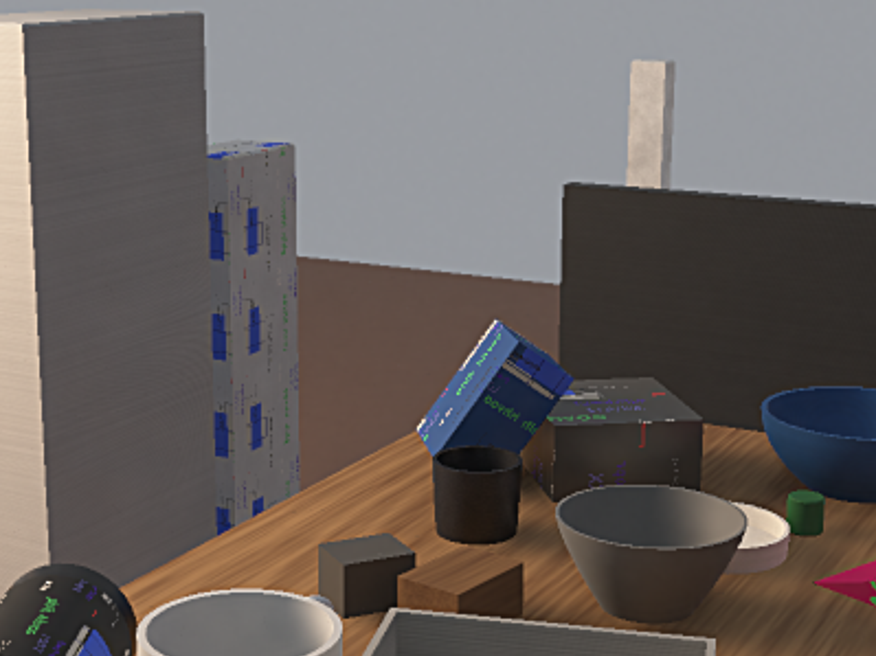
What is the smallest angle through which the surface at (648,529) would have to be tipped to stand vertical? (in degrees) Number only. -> 27
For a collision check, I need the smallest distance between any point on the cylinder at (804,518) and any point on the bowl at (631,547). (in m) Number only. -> 0.104
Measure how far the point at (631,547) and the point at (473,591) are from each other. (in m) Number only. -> 0.083
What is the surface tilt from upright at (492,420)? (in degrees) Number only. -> 0
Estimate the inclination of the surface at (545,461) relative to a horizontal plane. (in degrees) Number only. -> 90
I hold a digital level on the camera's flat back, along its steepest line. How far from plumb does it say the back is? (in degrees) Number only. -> 13
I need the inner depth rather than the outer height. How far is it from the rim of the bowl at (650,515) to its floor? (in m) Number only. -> 0.044
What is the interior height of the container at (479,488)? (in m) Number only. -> 0.040
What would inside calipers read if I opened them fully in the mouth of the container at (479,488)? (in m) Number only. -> 0.049
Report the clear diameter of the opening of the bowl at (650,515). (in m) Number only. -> 0.097
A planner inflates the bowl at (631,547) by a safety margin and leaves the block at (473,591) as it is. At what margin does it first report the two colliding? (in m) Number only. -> 0.024
